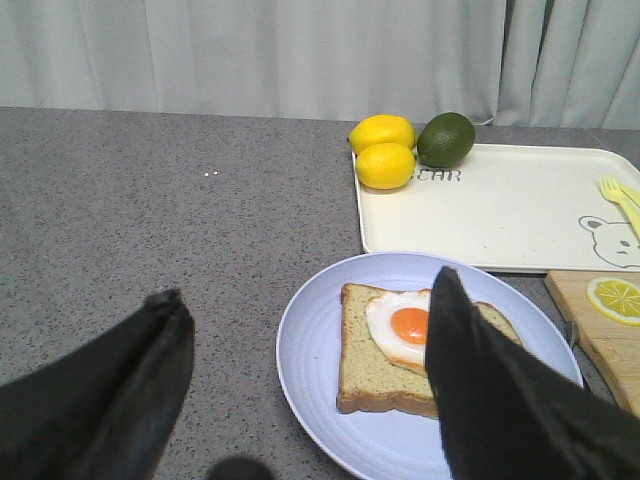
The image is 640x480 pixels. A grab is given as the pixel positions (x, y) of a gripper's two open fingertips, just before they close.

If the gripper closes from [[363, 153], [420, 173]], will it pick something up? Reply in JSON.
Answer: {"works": false, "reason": "blocked"}

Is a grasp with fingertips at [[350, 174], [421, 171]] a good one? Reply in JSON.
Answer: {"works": true}

